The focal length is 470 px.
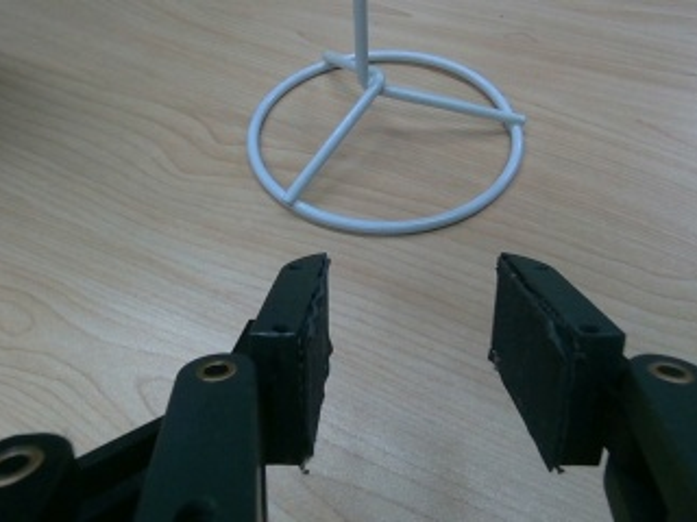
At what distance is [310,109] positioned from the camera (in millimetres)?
251

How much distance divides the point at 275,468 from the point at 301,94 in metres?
0.193

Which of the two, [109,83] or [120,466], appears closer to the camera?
[120,466]

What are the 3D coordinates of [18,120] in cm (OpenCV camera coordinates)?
(-17.7, -7.6, 26.1)

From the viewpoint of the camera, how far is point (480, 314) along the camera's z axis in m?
0.173

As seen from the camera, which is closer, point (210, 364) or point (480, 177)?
point (210, 364)

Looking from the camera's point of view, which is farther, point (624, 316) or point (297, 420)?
point (624, 316)

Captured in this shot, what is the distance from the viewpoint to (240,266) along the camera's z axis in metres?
0.194

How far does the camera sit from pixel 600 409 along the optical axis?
0.073 m

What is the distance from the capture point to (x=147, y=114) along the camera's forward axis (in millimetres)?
258

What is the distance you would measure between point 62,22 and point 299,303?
346mm

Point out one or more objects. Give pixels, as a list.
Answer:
- wire rack (386,142)

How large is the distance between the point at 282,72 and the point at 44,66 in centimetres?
14.7

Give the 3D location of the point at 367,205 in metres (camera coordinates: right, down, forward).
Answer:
(0.008, -0.024, 0.209)

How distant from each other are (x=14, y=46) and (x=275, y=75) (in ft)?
0.577

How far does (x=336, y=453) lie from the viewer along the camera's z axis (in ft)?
0.484

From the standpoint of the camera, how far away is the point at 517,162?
214 millimetres

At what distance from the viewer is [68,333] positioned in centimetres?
18.0
